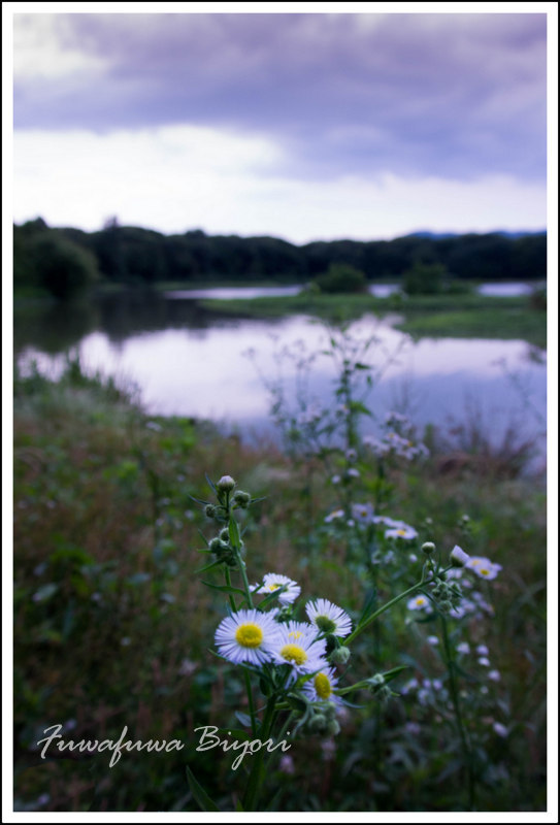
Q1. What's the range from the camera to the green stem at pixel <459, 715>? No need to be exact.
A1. 0.24 m

